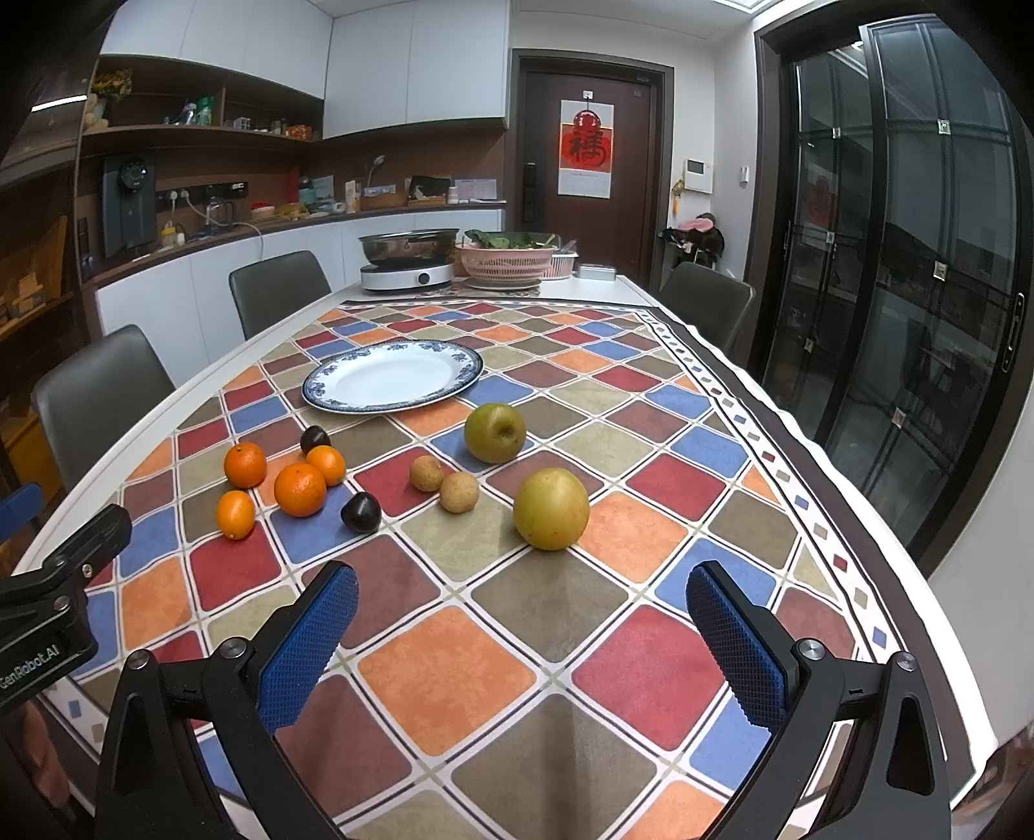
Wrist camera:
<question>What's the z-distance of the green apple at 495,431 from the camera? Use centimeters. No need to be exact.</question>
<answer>30cm, roughly.</answer>
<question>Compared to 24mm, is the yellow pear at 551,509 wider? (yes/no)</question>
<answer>yes</answer>
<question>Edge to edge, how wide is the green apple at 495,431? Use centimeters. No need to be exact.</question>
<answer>Just about 5cm.</answer>
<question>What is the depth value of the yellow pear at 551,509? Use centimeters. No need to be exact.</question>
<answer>Roughly 23cm.</answer>
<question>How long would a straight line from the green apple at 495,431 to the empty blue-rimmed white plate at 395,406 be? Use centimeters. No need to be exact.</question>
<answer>That's roughly 13cm.</answer>
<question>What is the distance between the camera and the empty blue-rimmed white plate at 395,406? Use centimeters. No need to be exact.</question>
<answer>37cm from the camera.</answer>
